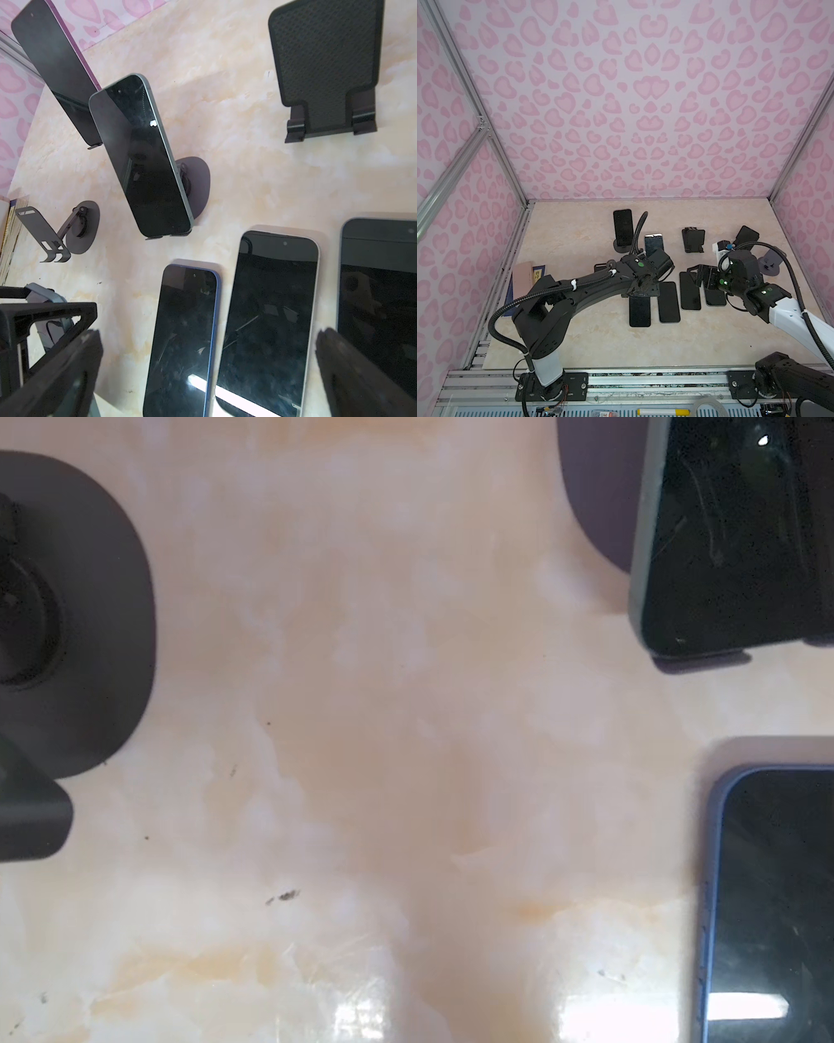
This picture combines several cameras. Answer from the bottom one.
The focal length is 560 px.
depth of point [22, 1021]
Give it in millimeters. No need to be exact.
170
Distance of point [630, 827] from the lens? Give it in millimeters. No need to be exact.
149
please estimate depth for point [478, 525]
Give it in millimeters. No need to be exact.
153
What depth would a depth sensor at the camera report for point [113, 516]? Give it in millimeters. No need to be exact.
164
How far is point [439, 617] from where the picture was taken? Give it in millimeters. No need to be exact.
155
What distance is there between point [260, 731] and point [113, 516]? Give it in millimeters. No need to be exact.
66
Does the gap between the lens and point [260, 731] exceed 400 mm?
No
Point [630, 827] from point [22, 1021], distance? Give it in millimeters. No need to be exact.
187
